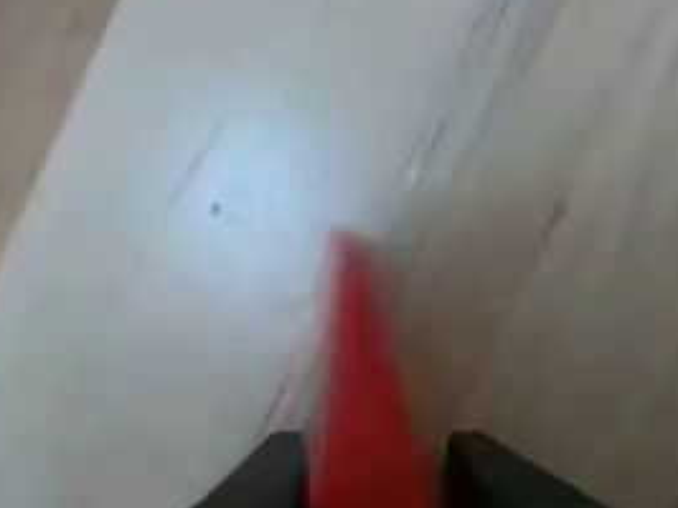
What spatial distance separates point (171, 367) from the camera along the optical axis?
0.366 feet

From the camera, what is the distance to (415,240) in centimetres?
11.0

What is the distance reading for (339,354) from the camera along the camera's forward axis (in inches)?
4.26

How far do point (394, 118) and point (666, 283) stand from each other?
0.04 metres

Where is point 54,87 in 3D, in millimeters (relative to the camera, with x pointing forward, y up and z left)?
(113, 23, 39)

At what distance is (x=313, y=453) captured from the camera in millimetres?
110

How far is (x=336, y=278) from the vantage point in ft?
0.36

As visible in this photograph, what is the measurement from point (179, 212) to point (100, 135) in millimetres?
15

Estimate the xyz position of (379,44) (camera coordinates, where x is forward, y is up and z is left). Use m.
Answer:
(0.111, 0.027, -0.005)

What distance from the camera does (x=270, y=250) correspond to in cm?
11.1

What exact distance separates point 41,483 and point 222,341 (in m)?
0.03

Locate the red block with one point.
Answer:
(364, 499)

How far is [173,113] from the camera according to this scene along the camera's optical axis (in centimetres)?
11.2

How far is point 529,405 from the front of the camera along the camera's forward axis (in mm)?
109
